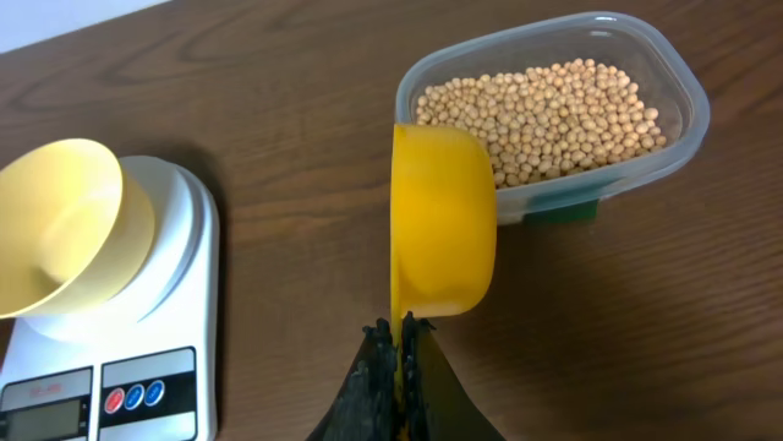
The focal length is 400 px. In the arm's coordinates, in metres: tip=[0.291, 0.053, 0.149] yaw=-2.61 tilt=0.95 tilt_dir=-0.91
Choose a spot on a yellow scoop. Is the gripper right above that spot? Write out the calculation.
Yellow scoop: pixel (444, 218)
Going straight down, the gripper lands at: (435, 409)
Gap right in the picture ≈ 0.016 m
Gap up in the picture ≈ 0.036 m
Picture right, in the arm's axes = (cos(yaw), sin(yaw)) = (cos(-2.61), sin(-2.61)) = (-0.862, -0.507)
Picture up, in the arm's axes = (-sin(yaw), cos(yaw)) = (0.507, -0.862)
Move = gap right · picture right + gap up · picture up = 0.016 · (-0.862, -0.507) + 0.036 · (0.507, -0.862) = (0.004, -0.039) m
New position = tip + move = (0.291, 0.053) + (0.004, -0.039) = (0.295, 0.014) m
Distance to move = √(0.004² + (-0.039)²) = 0.039 m
Lined up (within 0.02 m)? 0.039 ≥ 0.02, so no
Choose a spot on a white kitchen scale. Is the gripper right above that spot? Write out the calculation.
White kitchen scale: pixel (107, 375)
Going straight down, the gripper lands at: (435, 409)
Gap right in the picture ≈ -0.211 m
Gap up in the picture ≈ 0.018 m
Picture right, in the arm's axes = (cos(yaw), sin(yaw)) = (cos(-2.61), sin(-2.61)) = (-0.862, -0.507)
Picture up, in the arm's axes = (-sin(yaw), cos(yaw)) = (0.507, -0.862)
Move = gap right · picture right + gap up · picture up = -0.211 · (-0.862, -0.507) + 0.018 · (0.507, -0.862) = (0.191, 0.091) m
New position = tip + move = (0.291, 0.053) + (0.191, 0.091) = (0.482, 0.144) m
Distance to move = √(0.191² + 0.091²) = 0.212 m
Lined up (within 0.02 m)? 0.212 ≥ 0.02, so no
